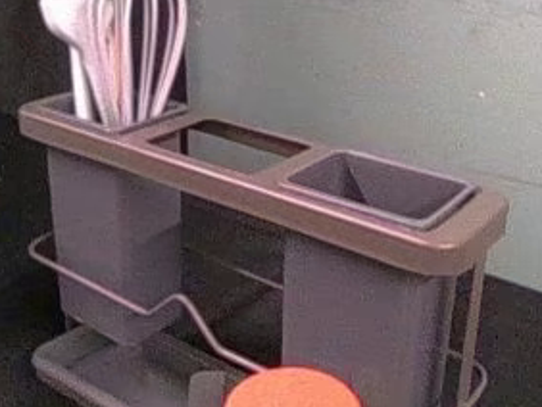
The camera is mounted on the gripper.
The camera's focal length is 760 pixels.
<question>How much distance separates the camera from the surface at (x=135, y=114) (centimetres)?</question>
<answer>37.4 cm</answer>
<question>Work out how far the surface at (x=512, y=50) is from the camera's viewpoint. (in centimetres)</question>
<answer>79.3 cm</answer>
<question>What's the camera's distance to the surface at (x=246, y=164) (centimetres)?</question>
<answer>106.3 cm</answer>
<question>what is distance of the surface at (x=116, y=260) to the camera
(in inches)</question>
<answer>14.9 in</answer>
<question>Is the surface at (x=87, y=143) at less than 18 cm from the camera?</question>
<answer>No</answer>
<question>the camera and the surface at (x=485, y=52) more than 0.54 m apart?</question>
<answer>Yes</answer>
